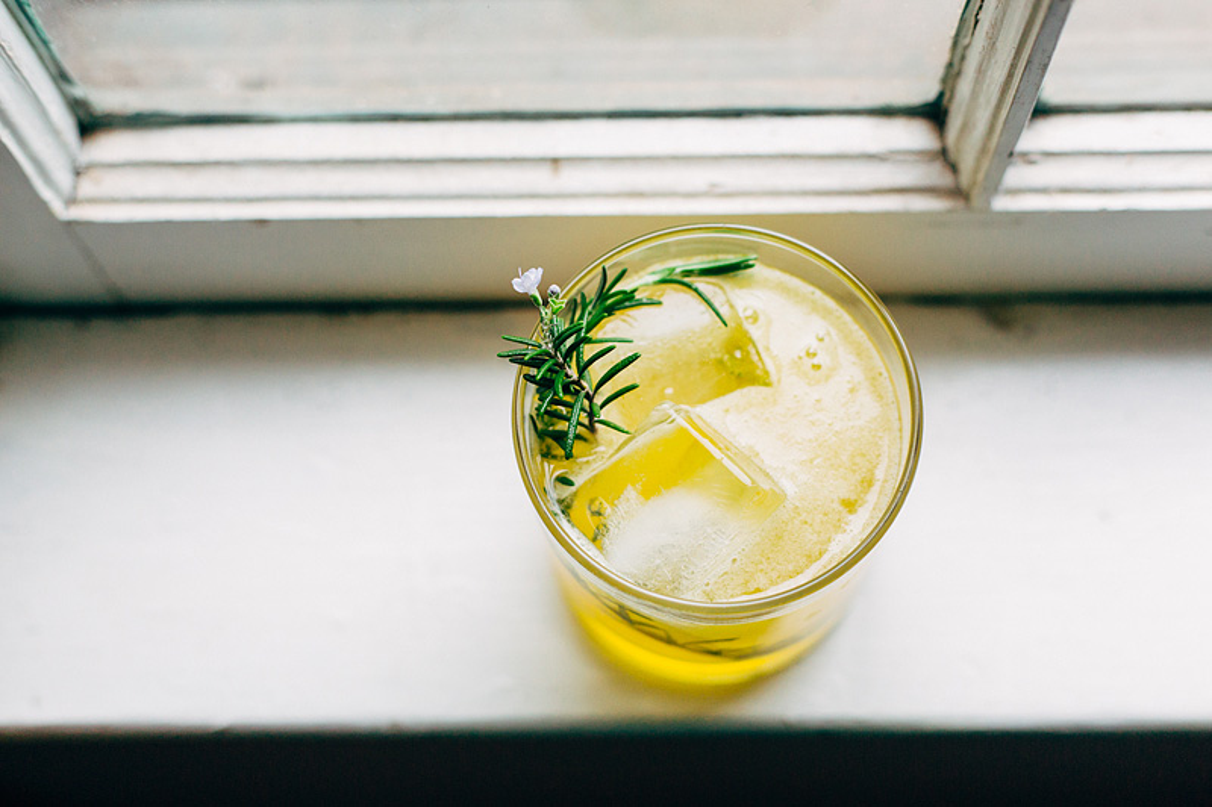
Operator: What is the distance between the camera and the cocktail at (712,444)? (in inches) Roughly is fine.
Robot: around 10 inches
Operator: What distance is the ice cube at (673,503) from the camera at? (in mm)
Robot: around 250 millimeters
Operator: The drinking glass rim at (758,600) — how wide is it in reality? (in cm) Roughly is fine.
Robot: around 8 centimeters
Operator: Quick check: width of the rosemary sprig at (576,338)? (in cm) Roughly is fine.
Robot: around 3 centimeters
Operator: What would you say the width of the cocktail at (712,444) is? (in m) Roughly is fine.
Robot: around 0.09 meters
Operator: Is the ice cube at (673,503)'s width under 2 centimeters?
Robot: no
